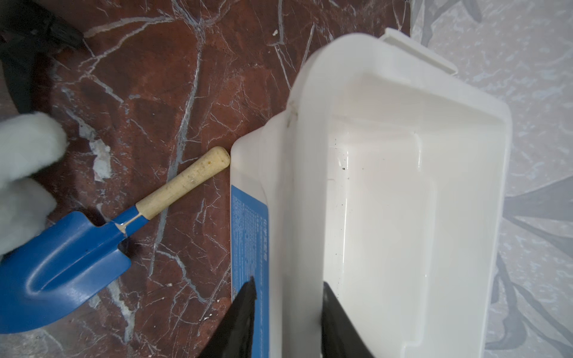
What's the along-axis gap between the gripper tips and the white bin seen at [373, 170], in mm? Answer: 195mm.
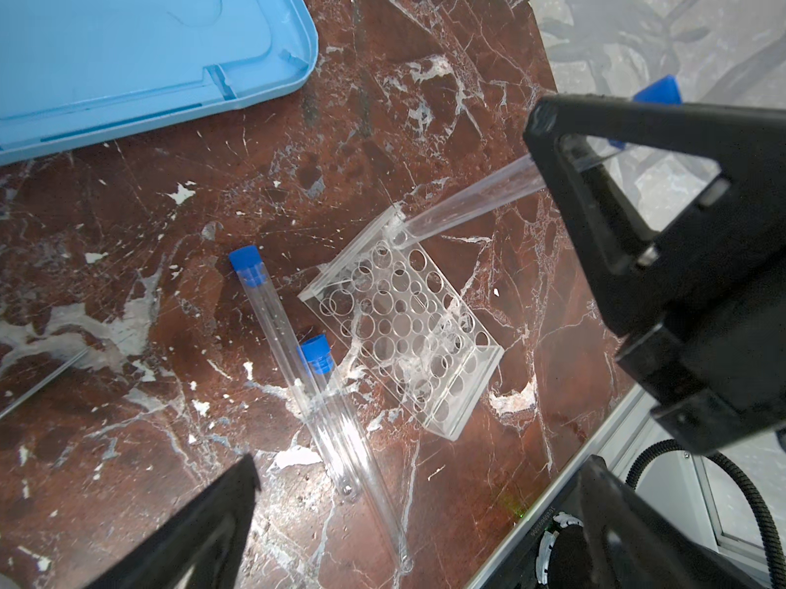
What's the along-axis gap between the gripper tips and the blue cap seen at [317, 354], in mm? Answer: 105mm.
